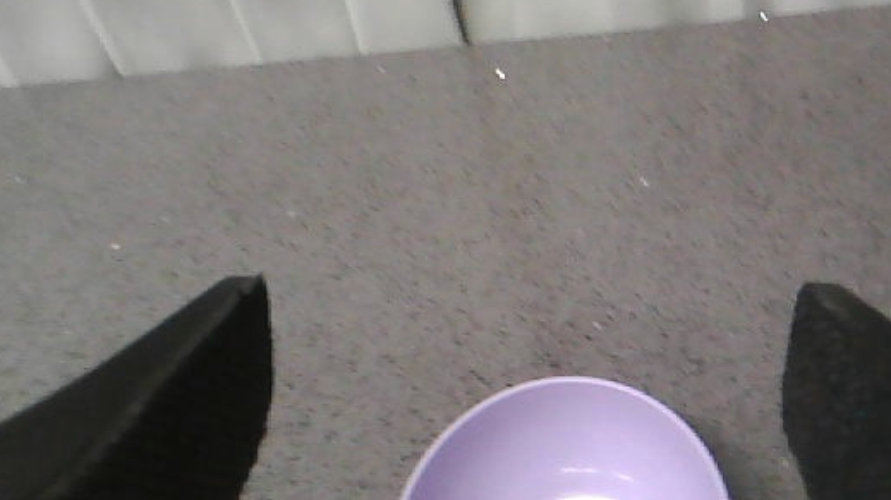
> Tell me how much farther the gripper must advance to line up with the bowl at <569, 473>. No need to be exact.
~8 inches
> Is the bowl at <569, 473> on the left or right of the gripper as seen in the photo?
Right
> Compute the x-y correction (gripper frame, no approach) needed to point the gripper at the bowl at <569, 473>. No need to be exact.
Right 1 inch, then down 8 inches
